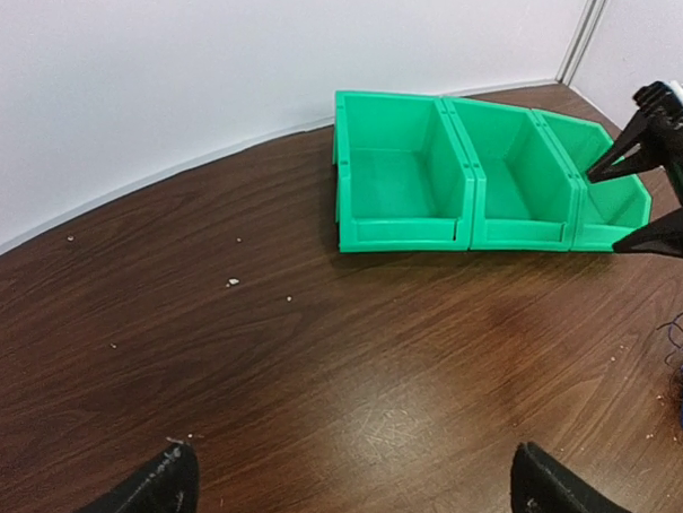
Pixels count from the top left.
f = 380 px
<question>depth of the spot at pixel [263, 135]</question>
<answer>48.4 centimeters</answer>
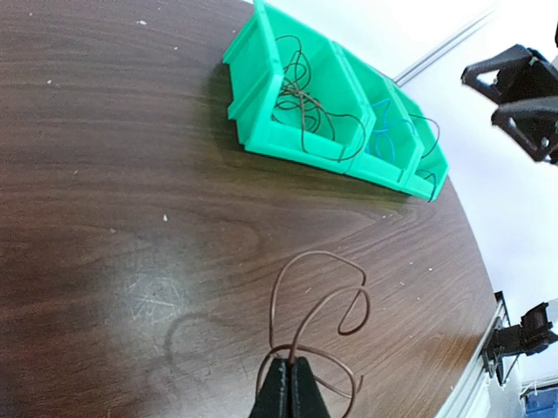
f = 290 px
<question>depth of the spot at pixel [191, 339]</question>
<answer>16.7 centimeters</answer>
